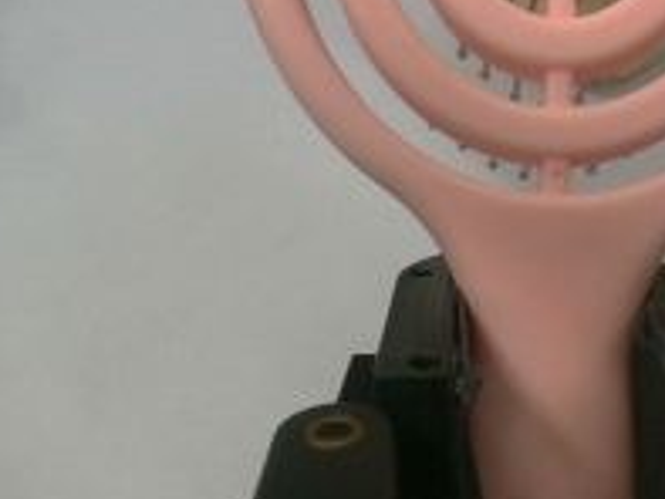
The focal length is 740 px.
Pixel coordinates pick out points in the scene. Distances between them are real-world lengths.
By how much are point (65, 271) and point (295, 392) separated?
0.087 meters

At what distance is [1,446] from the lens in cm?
21.4

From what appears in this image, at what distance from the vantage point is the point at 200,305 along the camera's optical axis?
22.6 cm

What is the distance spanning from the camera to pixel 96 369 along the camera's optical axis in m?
0.221

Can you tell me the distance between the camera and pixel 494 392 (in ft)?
0.240

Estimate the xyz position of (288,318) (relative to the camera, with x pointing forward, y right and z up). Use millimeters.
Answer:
(218, -12, -20)

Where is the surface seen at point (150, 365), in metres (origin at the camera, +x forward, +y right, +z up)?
(0.219, -0.050, -0.033)

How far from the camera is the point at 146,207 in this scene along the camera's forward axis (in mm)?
252

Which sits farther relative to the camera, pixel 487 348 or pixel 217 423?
pixel 217 423

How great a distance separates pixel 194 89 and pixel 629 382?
234 mm

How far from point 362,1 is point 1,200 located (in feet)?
0.745

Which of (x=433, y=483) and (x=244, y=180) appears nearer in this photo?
(x=433, y=483)

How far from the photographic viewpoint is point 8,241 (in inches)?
10.03

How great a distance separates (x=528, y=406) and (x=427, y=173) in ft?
0.084

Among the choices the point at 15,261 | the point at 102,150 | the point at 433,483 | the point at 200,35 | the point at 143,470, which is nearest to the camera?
the point at 433,483

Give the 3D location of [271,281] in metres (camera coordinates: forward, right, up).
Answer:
(0.227, -0.017, -0.010)

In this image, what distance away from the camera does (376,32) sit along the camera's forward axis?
67 mm

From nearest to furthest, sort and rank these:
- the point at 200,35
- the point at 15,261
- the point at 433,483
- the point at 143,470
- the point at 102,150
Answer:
the point at 433,483 < the point at 143,470 < the point at 15,261 < the point at 102,150 < the point at 200,35

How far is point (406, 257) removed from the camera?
222 mm

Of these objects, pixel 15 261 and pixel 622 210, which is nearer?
pixel 622 210

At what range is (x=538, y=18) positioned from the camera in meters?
0.066

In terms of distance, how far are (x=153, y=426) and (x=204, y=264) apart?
52 mm

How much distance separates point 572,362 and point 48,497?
0.172m
